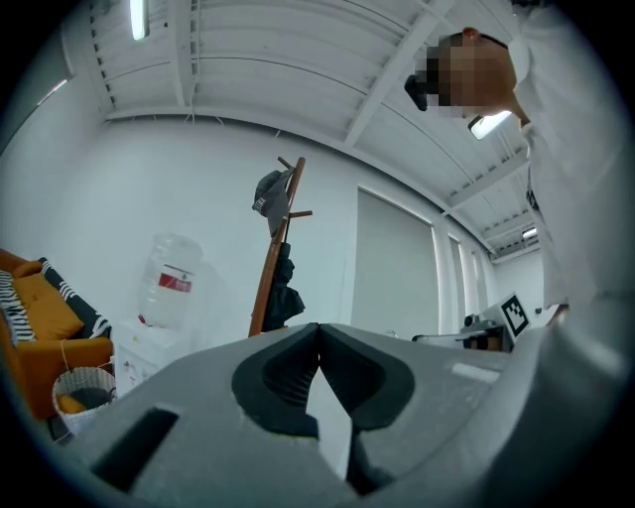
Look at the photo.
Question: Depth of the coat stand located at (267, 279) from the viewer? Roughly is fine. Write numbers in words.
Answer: forty-one centimetres

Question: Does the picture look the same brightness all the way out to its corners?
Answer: No, the corners are black.

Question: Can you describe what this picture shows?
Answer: A fisheye view from a gripper with black-padded jaws shows a white room with furniture along the wall and a person in white leaning in at the right.

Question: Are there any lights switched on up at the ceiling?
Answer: Yes, there are.

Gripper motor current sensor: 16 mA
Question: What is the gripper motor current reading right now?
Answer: 16 mA

